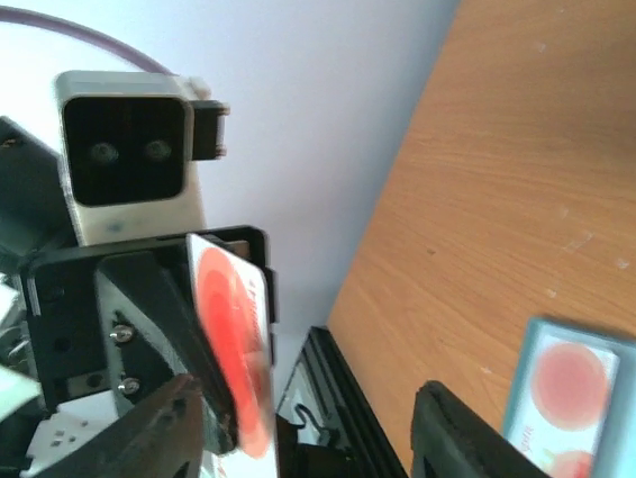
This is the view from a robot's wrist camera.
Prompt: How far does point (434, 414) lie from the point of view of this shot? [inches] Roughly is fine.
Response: I'd estimate 3 inches.

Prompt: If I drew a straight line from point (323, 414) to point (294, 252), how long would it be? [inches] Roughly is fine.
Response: Estimated: 10 inches.

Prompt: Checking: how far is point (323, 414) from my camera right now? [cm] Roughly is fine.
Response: 61 centimetres.

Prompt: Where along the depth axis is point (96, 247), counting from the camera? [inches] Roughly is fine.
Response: Maybe 6 inches.

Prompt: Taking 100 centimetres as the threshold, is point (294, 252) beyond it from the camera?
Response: No.

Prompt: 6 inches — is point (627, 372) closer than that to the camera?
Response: No.

